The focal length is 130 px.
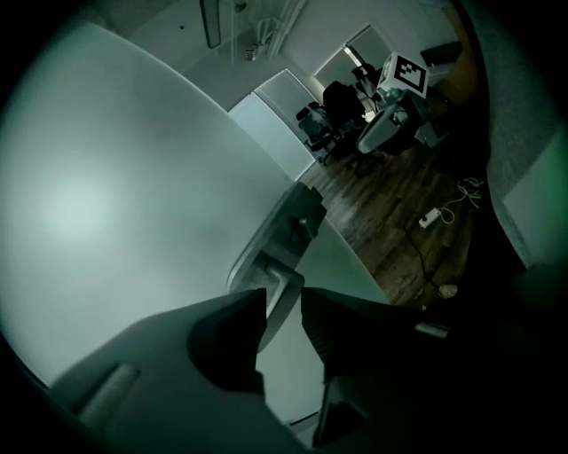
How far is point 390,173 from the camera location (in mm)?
1280

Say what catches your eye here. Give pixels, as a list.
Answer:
- rectangular lock plate (297,216)

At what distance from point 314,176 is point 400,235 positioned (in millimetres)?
2177

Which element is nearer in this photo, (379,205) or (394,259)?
(394,259)

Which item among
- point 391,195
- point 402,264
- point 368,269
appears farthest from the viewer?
point 391,195

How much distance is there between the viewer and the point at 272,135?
8.938ft

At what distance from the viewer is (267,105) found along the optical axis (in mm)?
2427

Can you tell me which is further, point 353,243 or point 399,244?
point 353,243

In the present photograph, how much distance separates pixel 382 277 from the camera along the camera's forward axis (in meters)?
0.82

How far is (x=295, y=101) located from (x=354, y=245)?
3462 mm

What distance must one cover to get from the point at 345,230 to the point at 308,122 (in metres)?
2.47

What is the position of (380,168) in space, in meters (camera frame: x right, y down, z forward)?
(1.256, -0.726, 1.443)

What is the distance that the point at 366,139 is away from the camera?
0.18m

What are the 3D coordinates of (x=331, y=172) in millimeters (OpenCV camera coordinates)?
(887, -968, 2304)

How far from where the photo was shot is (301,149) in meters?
3.02

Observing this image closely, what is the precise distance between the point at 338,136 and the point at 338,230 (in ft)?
6.58

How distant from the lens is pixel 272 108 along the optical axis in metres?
2.47

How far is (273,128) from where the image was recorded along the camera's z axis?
8.747ft
